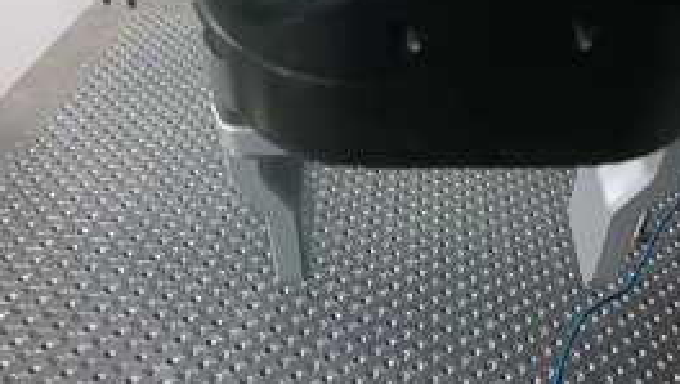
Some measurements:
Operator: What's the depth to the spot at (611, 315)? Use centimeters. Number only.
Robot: 57.7
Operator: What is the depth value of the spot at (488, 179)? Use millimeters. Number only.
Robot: 720
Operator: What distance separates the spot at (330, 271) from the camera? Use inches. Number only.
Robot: 23.4
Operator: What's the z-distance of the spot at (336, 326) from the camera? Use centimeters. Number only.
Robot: 54.6
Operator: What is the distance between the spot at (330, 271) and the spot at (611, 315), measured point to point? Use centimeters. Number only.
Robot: 21.5
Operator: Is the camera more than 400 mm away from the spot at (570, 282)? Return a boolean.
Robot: true
